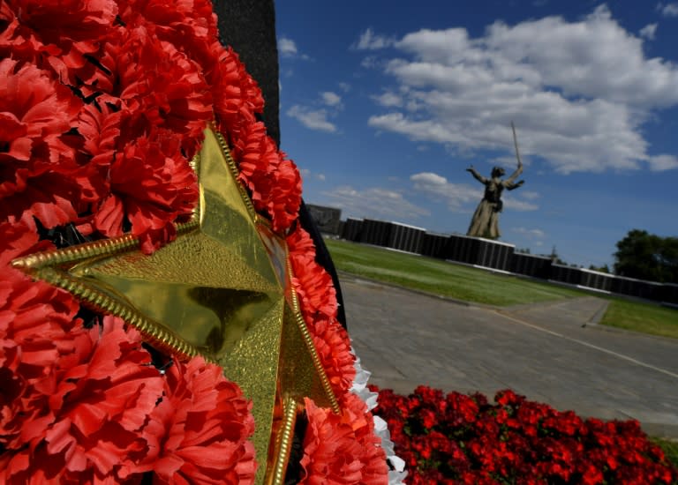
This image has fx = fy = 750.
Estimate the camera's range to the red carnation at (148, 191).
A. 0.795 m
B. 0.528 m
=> B. 0.528 m
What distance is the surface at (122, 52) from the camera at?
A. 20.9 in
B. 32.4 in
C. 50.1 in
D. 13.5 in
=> A. 20.9 in
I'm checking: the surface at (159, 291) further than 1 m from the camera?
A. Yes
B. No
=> B. No
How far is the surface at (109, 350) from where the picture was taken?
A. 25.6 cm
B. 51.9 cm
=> B. 51.9 cm
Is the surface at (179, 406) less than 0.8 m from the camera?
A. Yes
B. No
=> A. Yes
